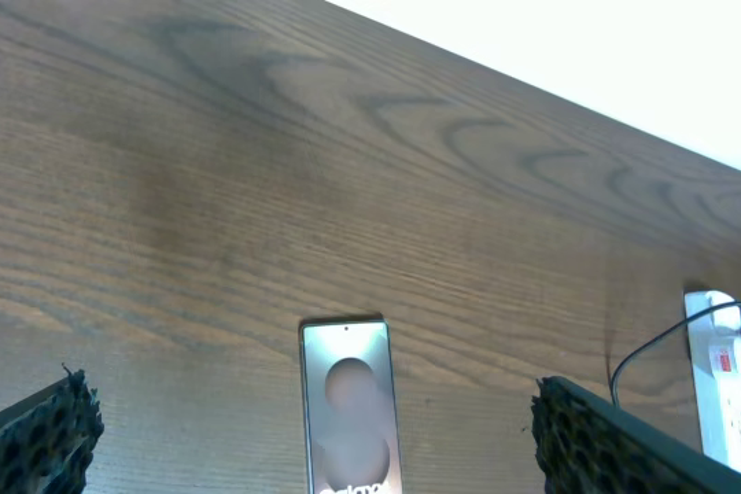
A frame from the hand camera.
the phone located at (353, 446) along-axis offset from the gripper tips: 172 millimeters.
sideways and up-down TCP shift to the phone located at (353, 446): 37 millimeters to the right, 219 millimeters down.
